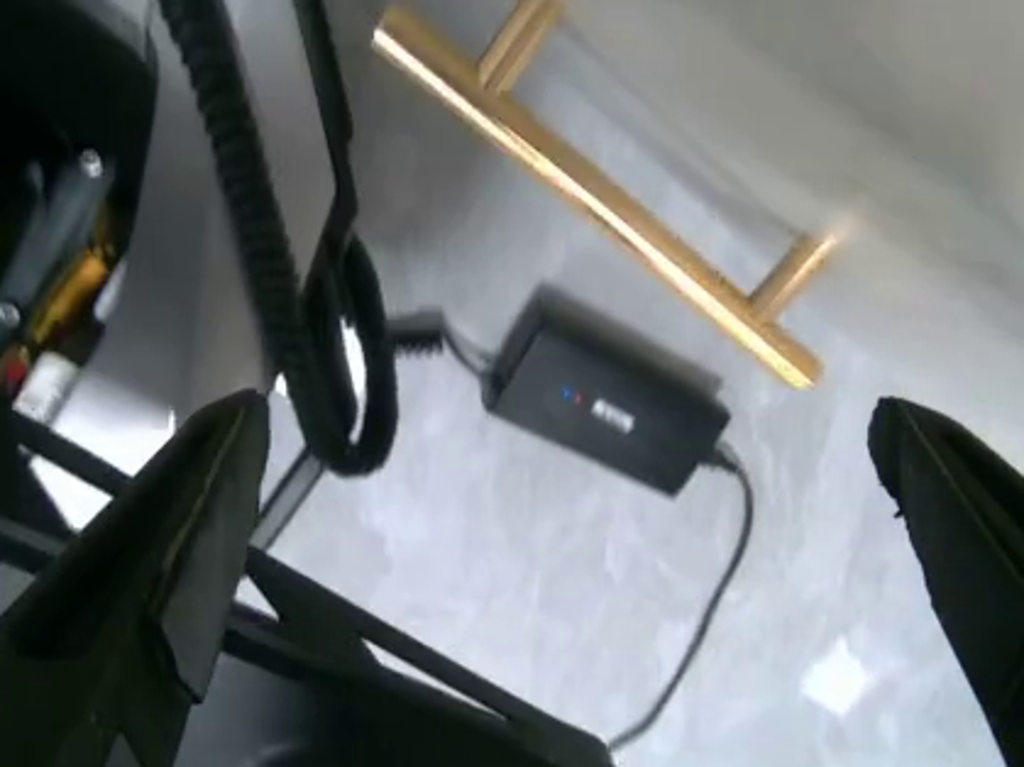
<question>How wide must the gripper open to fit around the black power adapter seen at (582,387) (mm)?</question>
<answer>Close to 131 mm.</answer>
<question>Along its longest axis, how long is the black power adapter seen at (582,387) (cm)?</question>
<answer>Maybe 24.7 cm.</answer>
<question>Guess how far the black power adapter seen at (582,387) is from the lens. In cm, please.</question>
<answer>The depth is 78.3 cm.</answer>
